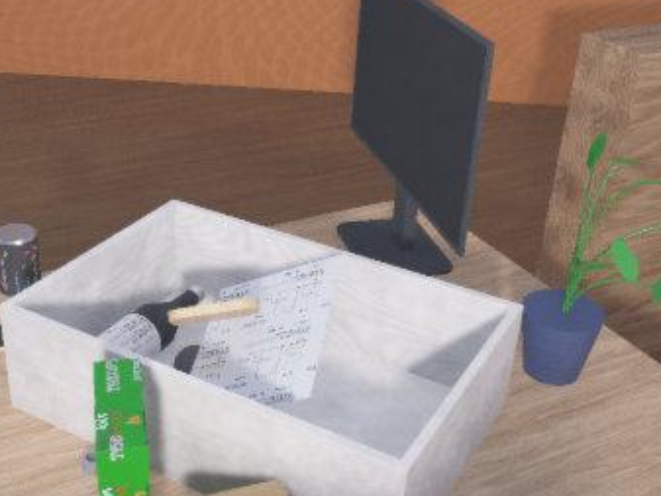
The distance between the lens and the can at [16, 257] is 1.54m.
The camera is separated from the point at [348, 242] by 1.81m.
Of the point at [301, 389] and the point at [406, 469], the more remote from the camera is the point at [301, 389].
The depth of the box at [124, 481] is 0.96m.
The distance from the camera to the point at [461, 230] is 1.50m.
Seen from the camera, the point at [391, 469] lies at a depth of 1.03m.
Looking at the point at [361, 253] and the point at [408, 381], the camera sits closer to the point at [408, 381].
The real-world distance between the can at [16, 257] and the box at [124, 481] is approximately 0.70m.
